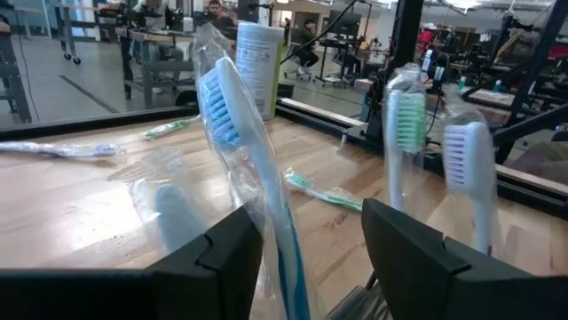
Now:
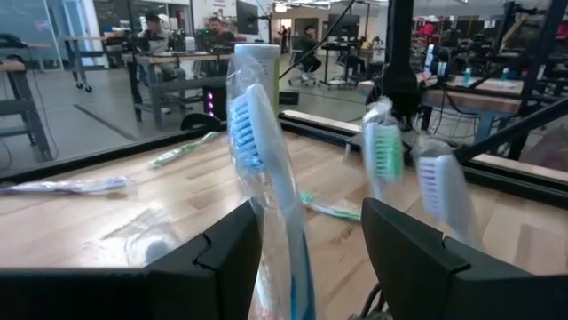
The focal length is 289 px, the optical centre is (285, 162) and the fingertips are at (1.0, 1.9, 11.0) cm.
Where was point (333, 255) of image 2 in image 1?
[325, 239]
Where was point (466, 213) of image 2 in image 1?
[491, 186]
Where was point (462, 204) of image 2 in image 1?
[488, 177]
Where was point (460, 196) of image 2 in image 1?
[487, 167]
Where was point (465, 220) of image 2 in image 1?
[489, 194]
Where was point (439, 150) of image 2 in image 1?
[472, 116]
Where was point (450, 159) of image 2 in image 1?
[483, 127]
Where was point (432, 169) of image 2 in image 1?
[462, 136]
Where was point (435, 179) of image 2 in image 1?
[463, 147]
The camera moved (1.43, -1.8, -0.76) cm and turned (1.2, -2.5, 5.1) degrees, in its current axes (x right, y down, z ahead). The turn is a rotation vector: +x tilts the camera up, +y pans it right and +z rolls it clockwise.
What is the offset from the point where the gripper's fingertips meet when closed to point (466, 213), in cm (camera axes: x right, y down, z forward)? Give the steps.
Same point in image 1: (491, 186)
Lens distortion: small
Corrected for the turn = (491, 186) rotated by (-1.2, 2.5, -5.1) degrees = (513, 173)
Disparity in x = 513 − 466 = 47 px
Pixels from centre = 513 − 285 = 228 px
Depth = (focal length × move right − pixels from centre × move ahead) ÷ disparity = (289 × 1.43 − 228 × (-0.76)) ÷ 47 = (413.27 − (-173.28)) ÷ 47 = 586.55 ÷ 47 = 12.5 cm
Right of the camera = (x − centre x) × depth ÷ focal length = (466 − 285) × 12.5 ÷ 289 = 7.8 cm
Down from the camera = (y − centre y) × depth ÷ focal length = (213 − 162) × 12.5 ÷ 289 = 2.2 cm
From the fingertips = (right, down, depth) − fingertips = (7.8, 2.2, 12.5) − (1.0, 1.9, 11.0) = (6.8, 0.3, 1.5) cm
Would the fingertips close on that exact spot? no
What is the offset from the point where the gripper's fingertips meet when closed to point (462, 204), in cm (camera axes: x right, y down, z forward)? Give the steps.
Same point in image 1: (488, 177)
Lens distortion: small
Corrected for the turn = (488, 177) rotated by (-1.2, 2.5, -5.1) degrees = (508, 164)
Disparity in x = 508 − 462 = 46 px
Pixels from centre = 508 − 285 = 223 px
Depth = (focal length × move right − pixels from centre × move ahead) ÷ disparity = (289 × 1.43 − 223 × (-0.76)) ÷ 46 = (413.27 − (-169.48)) ÷ 46 = 582.75 ÷ 46 = 12.7 cm
Right of the camera = (x − centre x) × depth ÷ focal length = (462 − 285) × 12.7 ÷ 289 = 7.8 cm
Down from the camera = (y − centre y) × depth ÷ focal length = (204 − 162) × 12.7 ÷ 289 = 1.8 cm
From the fingertips = (right, down, depth) − fingertips = (7.8, 1.8, 12.7) − (1.0, 1.9, 11.0) = (6.8, -0.1, 1.7) cm
Would the fingertips close on that exact spot? no
